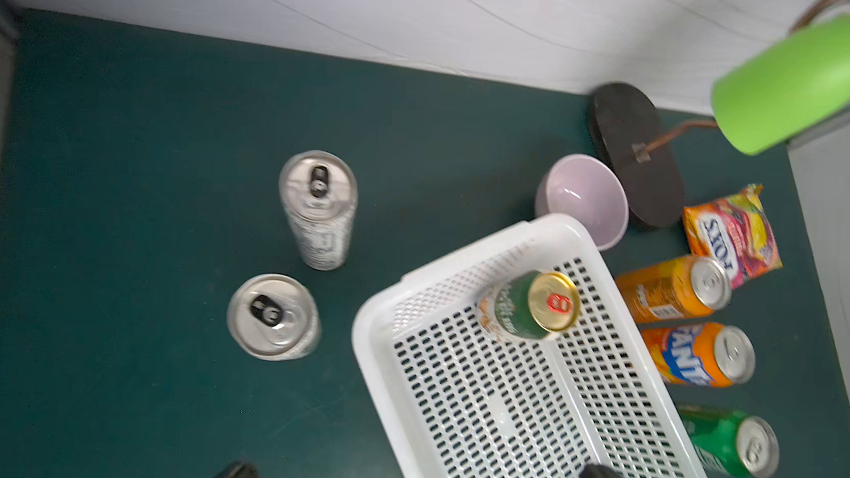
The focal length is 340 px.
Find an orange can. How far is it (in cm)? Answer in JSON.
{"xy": [680, 289], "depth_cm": 36.9}
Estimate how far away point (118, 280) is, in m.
0.339
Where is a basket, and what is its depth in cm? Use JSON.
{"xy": [497, 416], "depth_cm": 40.0}
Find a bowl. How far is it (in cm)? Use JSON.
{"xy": [581, 189], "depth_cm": 43.9}
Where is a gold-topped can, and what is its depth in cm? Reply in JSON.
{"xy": [531, 306], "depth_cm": 30.5}
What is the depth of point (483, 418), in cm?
39.5
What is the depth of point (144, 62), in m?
0.379
